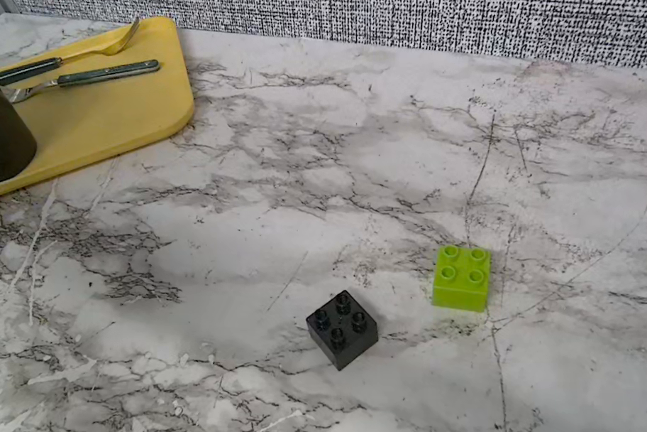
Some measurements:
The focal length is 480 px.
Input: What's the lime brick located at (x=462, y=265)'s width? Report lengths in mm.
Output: around 32 mm
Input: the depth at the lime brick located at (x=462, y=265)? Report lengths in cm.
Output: around 29.8 cm
